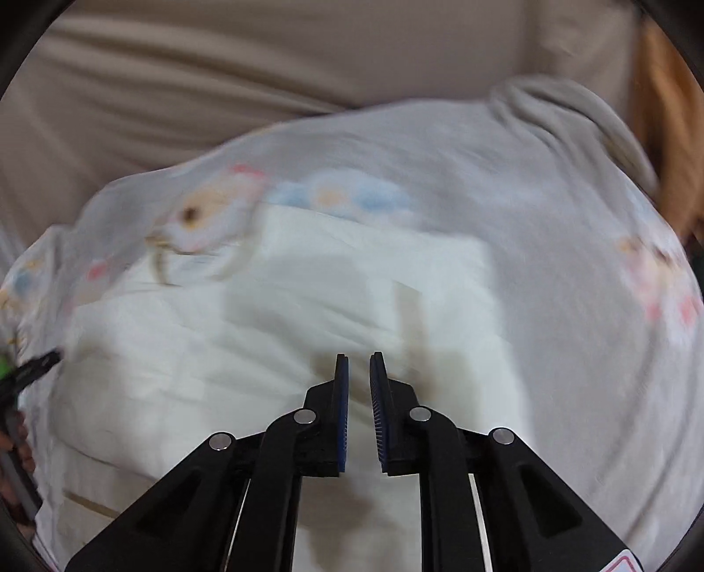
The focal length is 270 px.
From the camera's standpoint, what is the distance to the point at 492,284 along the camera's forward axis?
20.1 centimetres

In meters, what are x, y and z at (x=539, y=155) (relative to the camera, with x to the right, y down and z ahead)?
(0.250, -0.187, 0.262)

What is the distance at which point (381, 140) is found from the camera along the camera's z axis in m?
0.322

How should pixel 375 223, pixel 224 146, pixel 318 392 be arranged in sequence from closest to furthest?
pixel 318 392 < pixel 375 223 < pixel 224 146

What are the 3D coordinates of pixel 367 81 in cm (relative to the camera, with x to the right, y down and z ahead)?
(2.8, -34.1, 33.4)

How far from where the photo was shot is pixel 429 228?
9.80 inches

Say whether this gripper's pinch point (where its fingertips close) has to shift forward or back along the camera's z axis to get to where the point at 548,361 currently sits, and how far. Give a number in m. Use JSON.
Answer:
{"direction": "forward", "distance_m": 0.028}

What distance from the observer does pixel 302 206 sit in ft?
0.936

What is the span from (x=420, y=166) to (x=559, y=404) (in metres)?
0.276

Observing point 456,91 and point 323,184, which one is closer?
point 323,184

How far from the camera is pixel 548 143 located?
0.259 m

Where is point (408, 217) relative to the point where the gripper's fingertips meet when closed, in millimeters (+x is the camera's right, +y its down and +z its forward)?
(57, -115, 131)

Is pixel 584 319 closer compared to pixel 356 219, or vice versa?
pixel 584 319

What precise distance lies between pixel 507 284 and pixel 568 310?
61mm

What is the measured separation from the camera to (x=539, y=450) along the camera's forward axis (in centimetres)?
12.4

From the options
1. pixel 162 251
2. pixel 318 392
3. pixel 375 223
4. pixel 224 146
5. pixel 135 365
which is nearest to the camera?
pixel 318 392

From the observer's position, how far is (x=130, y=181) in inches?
15.01

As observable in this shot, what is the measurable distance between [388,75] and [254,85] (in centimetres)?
21.1

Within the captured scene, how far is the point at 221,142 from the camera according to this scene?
1.289 feet

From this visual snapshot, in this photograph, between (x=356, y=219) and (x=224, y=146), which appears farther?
(x=224, y=146)

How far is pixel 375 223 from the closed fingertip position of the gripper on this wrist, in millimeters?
177

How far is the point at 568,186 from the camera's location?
241 mm

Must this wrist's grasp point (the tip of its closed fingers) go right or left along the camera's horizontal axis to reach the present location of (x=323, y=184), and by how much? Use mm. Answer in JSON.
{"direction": "left", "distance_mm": 32}

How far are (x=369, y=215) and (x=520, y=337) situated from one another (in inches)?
7.20

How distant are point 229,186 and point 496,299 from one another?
13.33 inches

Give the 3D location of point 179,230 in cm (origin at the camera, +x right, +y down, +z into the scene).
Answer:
(-23.1, -9.0, 31.3)

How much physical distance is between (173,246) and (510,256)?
0.389 metres
